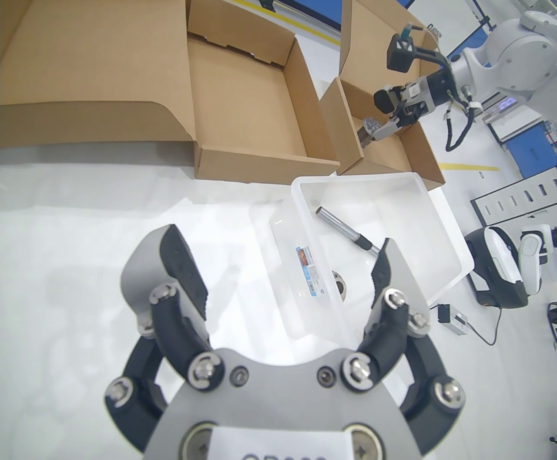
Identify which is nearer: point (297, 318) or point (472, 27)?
point (297, 318)

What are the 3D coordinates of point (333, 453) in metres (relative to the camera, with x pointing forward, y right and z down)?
(0.044, 0.013, 0.051)

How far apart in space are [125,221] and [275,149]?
0.836 feet

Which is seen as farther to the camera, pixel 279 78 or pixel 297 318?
pixel 279 78

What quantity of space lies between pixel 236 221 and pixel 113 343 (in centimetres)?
18.5

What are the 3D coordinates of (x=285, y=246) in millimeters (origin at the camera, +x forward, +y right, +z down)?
(277, 11, 21)

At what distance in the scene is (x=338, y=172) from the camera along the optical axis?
42.3 centimetres

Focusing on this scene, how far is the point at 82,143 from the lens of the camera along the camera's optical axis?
0.23 m

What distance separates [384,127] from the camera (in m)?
0.41

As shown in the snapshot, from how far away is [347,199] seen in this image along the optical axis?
38.1 cm

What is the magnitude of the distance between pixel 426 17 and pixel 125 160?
273.0cm

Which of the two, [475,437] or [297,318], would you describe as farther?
[475,437]

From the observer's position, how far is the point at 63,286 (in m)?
0.18

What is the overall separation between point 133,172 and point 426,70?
2.465 feet

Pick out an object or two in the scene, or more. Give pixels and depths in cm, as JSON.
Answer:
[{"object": "white table", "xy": [87, 218], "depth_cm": 21.0}]

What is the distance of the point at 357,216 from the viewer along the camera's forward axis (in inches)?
16.29

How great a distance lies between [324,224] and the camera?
367 mm

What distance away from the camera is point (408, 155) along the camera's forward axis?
23.17 inches
